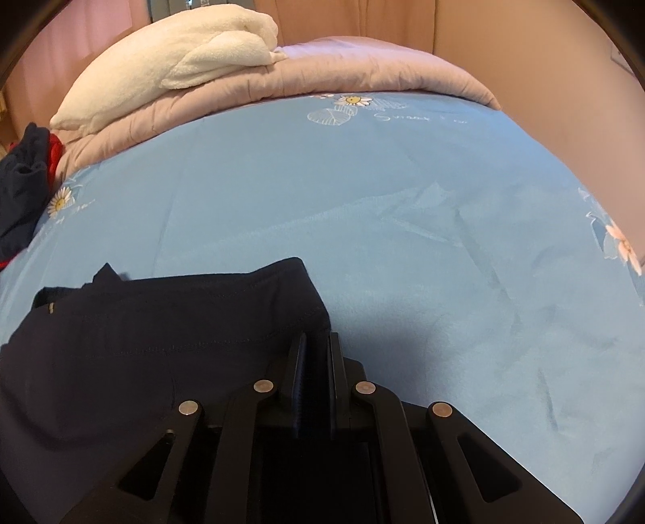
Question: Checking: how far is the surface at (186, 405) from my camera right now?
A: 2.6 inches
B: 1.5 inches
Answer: A: 2.6 inches

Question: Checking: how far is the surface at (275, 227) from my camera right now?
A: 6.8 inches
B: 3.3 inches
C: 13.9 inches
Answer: A: 6.8 inches

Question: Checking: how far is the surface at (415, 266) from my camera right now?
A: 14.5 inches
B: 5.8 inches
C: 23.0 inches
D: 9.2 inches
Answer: B: 5.8 inches

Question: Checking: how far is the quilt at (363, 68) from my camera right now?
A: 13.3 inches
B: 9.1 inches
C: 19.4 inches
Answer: A: 13.3 inches

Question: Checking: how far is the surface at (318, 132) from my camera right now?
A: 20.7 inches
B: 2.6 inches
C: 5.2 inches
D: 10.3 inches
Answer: D: 10.3 inches

